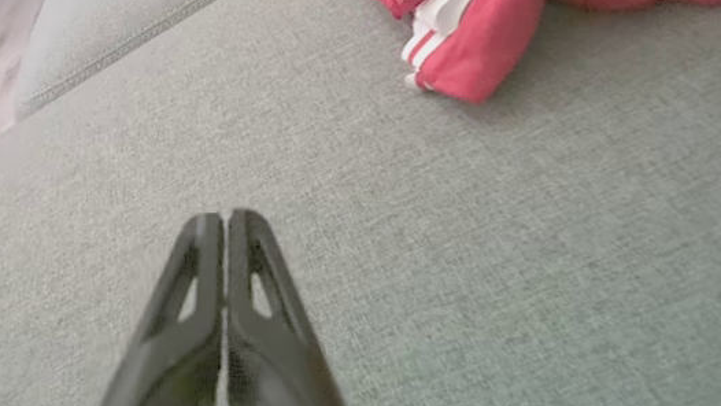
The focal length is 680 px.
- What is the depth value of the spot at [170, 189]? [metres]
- Approx. 0.273 metres
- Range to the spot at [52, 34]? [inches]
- Approx. 26.4 inches
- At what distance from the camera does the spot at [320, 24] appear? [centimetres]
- Approx. 32.8 centimetres
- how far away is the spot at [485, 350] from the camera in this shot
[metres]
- Approx. 0.180 metres
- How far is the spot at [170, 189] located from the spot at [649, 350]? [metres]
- Approx. 0.180 metres
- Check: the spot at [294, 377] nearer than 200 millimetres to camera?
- Yes
